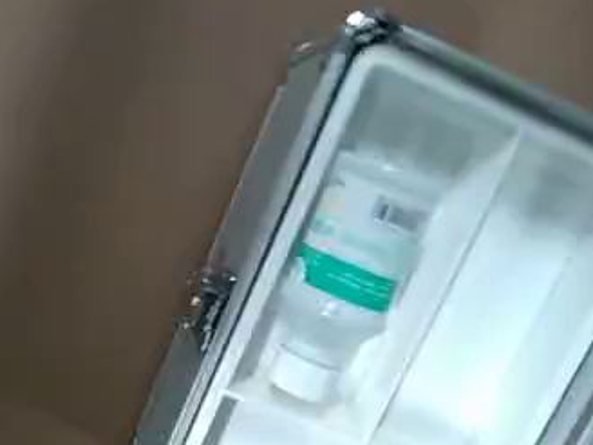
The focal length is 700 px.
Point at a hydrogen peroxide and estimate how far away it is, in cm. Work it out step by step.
Location: (346, 268)
Edge pixels: (297, 395), (394, 167)
Size in the image = sqrt((394 - 297)^2 + (395 - 167)^2) = 248 px
True size: about 9.6 cm
Distance from the camera = focal length * true size / size in the image = 700 * 9.6 / 248 = 27.1 cm
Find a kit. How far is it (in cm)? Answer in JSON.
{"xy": [436, 371], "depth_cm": 32.6}
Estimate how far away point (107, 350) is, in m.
0.397
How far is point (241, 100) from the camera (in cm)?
36.7
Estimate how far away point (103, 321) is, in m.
0.392
